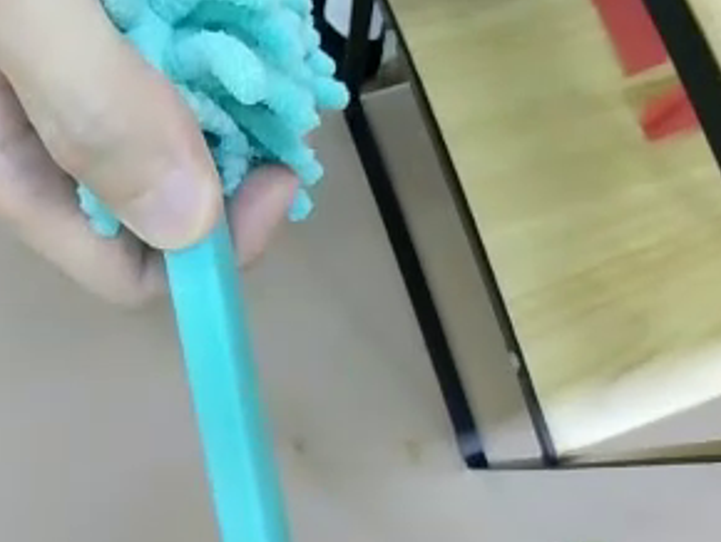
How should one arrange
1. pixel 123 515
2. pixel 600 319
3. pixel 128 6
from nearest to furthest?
pixel 128 6 < pixel 600 319 < pixel 123 515

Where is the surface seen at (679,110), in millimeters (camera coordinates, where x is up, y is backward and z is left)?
(62, -330, -123)

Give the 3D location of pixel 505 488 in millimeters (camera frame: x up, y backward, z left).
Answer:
(-111, -455, -77)

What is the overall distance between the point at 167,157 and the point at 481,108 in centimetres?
20.2

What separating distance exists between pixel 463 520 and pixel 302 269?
0.155 meters

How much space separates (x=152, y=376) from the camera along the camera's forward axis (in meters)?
0.457

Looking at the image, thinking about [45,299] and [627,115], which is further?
[45,299]

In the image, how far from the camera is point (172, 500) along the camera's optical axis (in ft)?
1.454

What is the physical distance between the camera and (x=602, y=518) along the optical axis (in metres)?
0.455

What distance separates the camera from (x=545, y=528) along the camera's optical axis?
0.452 m

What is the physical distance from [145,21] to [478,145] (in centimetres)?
18.8

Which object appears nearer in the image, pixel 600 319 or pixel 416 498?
pixel 600 319

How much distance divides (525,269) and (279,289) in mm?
187

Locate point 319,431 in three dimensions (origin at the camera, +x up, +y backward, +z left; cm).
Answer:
(-8.1, -45.5, 2.0)

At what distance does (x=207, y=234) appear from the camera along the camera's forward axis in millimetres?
154

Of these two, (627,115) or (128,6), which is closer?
(128,6)

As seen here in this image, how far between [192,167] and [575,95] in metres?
0.218

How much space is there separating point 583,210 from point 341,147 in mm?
198

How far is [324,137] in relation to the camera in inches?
19.34

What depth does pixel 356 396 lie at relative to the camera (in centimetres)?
46.1

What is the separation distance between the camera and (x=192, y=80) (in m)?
0.157

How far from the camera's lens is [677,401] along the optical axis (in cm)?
30.6

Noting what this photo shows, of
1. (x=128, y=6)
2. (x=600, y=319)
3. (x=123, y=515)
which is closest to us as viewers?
(x=128, y=6)
